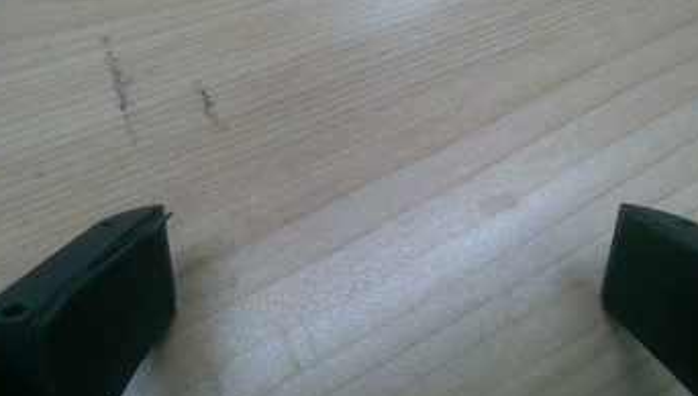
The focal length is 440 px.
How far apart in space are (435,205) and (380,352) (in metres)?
0.037

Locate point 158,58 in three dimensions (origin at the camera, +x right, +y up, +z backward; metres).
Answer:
(-0.055, 0.040, -0.126)

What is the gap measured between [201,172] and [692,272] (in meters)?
0.101

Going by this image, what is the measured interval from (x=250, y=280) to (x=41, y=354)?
47 millimetres

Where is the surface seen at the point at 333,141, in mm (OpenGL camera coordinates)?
(-4, 14, -114)

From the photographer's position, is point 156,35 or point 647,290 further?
point 156,35

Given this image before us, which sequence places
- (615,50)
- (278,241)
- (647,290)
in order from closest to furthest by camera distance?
(647,290) → (278,241) → (615,50)

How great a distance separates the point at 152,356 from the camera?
0.091 metres

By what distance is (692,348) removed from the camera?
6.9 cm

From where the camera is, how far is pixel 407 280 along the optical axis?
0.324ft

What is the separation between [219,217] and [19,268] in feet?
0.152

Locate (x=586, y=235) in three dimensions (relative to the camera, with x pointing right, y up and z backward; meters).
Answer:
(0.055, -0.009, -0.104)

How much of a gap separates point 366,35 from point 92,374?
0.355ft

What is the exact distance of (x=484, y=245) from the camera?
0.336ft

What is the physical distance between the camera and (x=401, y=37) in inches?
5.13

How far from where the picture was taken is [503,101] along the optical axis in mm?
121

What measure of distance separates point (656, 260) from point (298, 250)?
69 mm

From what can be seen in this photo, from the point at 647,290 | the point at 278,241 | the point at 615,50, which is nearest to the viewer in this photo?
the point at 647,290

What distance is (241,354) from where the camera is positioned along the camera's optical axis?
92mm

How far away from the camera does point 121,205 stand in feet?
0.349

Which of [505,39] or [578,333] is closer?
[578,333]

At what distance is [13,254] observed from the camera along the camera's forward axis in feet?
0.330

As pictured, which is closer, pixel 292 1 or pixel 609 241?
pixel 609 241
